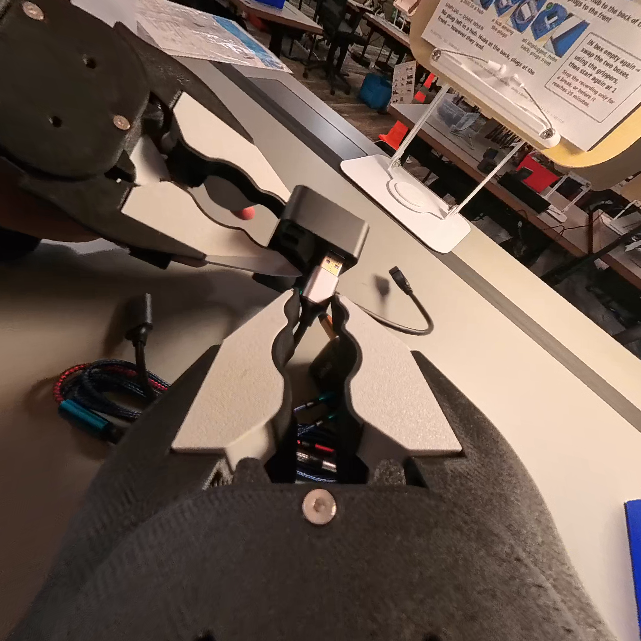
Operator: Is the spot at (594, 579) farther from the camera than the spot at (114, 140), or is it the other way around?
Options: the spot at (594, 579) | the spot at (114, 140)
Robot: the spot at (594, 579)
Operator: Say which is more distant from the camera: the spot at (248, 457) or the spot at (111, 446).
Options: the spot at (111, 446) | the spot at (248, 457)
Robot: the spot at (111, 446)
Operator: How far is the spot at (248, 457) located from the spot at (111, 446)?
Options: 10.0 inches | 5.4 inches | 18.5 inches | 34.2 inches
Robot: 5.4 inches
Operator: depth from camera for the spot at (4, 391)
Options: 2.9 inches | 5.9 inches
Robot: 5.9 inches
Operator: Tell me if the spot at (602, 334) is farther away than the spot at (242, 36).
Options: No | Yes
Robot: No
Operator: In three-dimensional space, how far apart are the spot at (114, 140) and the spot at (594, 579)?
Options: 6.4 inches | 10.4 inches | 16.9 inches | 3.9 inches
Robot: 16.9 inches
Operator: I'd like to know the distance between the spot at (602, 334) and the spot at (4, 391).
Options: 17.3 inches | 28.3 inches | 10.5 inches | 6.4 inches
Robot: 28.3 inches
